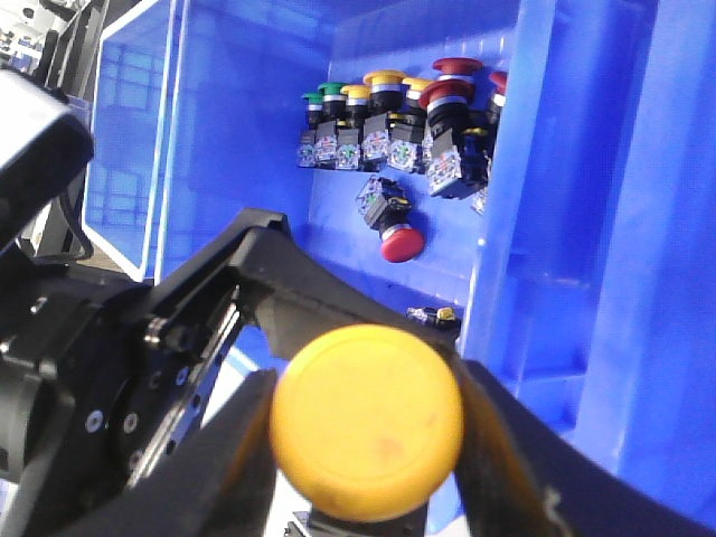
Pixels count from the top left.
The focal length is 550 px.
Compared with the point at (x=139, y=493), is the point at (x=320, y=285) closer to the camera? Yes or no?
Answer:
No
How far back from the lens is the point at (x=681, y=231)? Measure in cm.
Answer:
About 15.6 centimeters
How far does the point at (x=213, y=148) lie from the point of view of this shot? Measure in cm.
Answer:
About 55.7 centimeters
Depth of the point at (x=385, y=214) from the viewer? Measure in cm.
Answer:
About 47.6 centimeters
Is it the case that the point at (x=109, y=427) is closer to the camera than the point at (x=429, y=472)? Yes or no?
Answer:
No
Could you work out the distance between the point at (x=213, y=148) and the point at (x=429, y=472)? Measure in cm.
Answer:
About 50.7 centimeters
